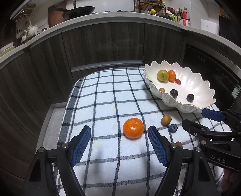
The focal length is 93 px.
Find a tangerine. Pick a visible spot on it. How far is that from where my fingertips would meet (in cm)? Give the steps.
Where the fingertips would meet: at (119, 126), depth: about 13.1 cm
Tangerine: at (133, 128), depth: about 17.3 cm
Ahead = object depth - fingertip depth = 17.3 - 13.1 = 4.2 cm
Right of the fingertips: about 2.7 cm
Down from the fingertips: about 1.4 cm
Total distance = sqrt(ahead^2 + right^2 + down^2) = sqrt(4.2^2 + 2.7^2 + 1.4^2) = 5.2 cm
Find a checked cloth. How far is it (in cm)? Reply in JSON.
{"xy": [105, 96], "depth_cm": 28.5}
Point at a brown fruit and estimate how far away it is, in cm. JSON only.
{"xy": [166, 120], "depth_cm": 19.5}
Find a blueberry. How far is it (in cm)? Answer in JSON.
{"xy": [173, 128], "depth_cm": 18.5}
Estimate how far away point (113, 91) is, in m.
0.306
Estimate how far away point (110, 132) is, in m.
0.199
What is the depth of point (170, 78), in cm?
32.3
